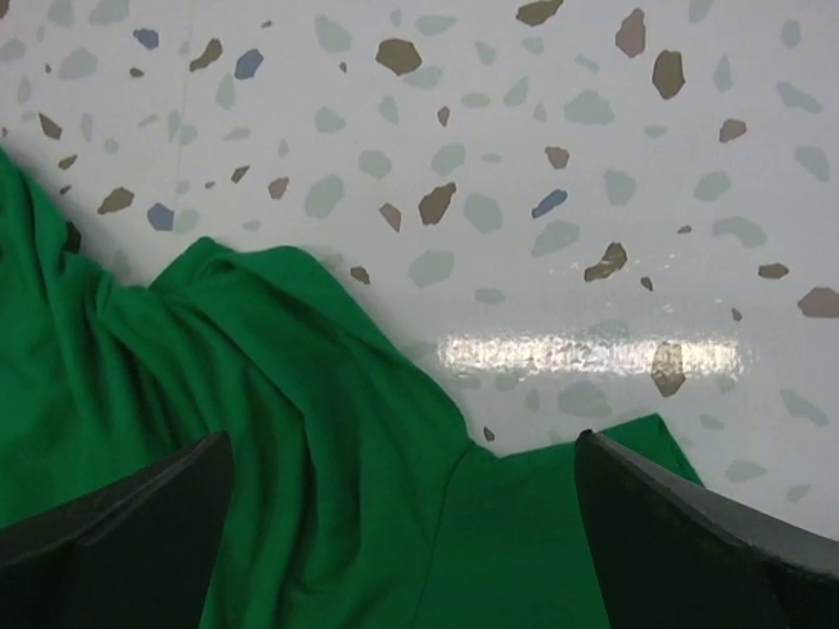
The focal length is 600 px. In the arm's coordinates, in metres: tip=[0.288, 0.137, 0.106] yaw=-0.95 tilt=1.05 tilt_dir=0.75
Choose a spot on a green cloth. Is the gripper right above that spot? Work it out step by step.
Green cloth: pixel (403, 585)
Where the gripper would land: (453, 457)
Gap right in the image ~ -0.020 m
Gap up in the image ~ -0.050 m
Image right, in the arm's axes = (cos(yaw), sin(yaw)) = (cos(-0.95), sin(-0.95)) = (0.582, -0.813)
Image up, in the arm's axes = (-sin(yaw), cos(yaw)) = (0.813, 0.582)
Move = gap right * image right + gap up * image up = -0.020 * (0.582, -0.813) + (-0.050) * (0.813, 0.582) = (-0.052, -0.013) m
Target = tip + move = (0.288, 0.137) + (-0.052, -0.013) = (0.236, 0.124) m
Length of the move = sqrt((-0.052)**2 + (-0.013)**2) = 0.054 m
Lined up (within 0.02 m)? 0.054 >= 0.02, so no
